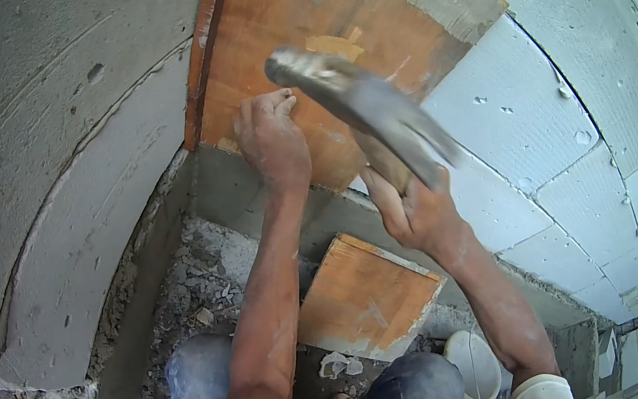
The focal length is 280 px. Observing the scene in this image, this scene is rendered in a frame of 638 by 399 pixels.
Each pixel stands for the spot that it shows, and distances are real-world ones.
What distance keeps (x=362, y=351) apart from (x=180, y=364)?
0.544 m

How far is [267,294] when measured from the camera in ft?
0.953

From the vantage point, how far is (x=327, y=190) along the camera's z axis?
1.719 feet

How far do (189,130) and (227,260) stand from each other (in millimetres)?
388

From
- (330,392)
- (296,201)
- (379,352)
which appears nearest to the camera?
(296,201)

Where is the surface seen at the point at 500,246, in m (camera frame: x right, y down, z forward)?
(0.448, 0.106, 0.571)

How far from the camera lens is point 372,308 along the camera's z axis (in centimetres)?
66.4

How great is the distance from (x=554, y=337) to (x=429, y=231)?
5.471 ft

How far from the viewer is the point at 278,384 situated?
0.261 metres

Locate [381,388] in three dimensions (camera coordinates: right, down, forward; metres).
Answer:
(0.082, 0.248, 0.295)

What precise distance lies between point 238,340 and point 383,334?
531 millimetres

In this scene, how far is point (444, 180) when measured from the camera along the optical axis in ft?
0.790

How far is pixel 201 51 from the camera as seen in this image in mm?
288

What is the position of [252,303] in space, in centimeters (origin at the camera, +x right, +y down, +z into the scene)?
(-7.7, 11.6, 29.0)

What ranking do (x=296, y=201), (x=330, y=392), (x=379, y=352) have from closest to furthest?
(x=296, y=201) → (x=330, y=392) → (x=379, y=352)

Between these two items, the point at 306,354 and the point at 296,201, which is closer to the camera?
the point at 296,201

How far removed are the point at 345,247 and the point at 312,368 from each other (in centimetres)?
33.0

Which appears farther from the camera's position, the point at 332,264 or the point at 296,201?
the point at 332,264

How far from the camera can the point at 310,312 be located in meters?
0.629

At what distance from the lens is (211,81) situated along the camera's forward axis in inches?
14.32

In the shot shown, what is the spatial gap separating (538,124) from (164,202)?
0.605 m

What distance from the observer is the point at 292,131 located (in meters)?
0.330
